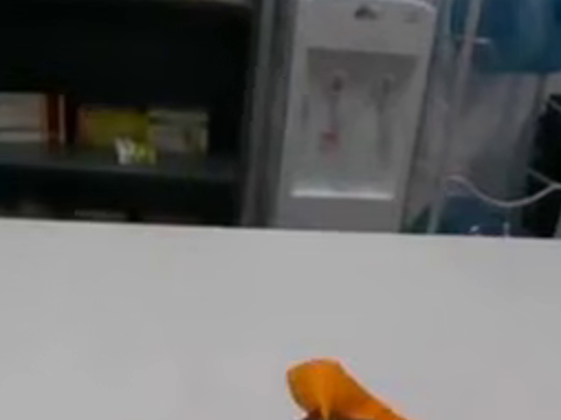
Given the spot at pixel 95,9 and the spot at pixel 482,319, the farther one from the lens is the spot at pixel 95,9.
In camera coordinates, the spot at pixel 117,177 has a depth of five feet.
Of the spot at pixel 5,335 and the spot at pixel 460,227, the lower depth value goes to the spot at pixel 5,335.
Measured point to point, the spot at pixel 460,227 and the spot at pixel 106,42 are three feet apart.
Taking depth into account, the spot at pixel 95,9 and the spot at pixel 5,335 are five feet apart.
As far as I can tell, the spot at pixel 106,42 is six feet from the camera.
The spot at pixel 445,53 and the spot at pixel 117,177 sit about three feet from each other.
The depth at the spot at pixel 445,53 is six feet.
